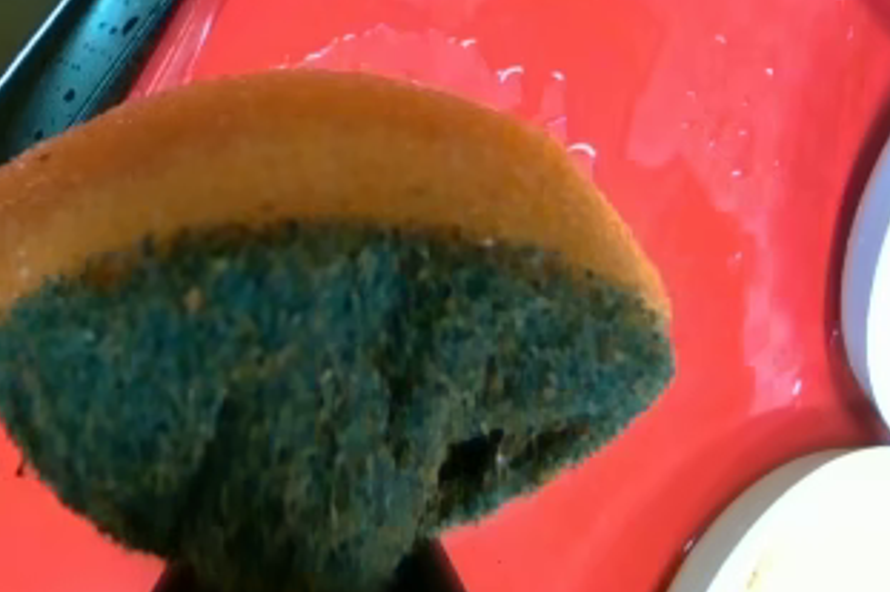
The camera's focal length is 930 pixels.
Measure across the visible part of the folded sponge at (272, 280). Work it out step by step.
Real size ≈ 4.7 cm
Endpoints: (119, 106), (480, 516)
Size in the image = √((480 - 119)² + (516 - 106)²) = 546 px
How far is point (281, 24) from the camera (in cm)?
20.9
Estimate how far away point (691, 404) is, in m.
0.30
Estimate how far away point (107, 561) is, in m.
0.21
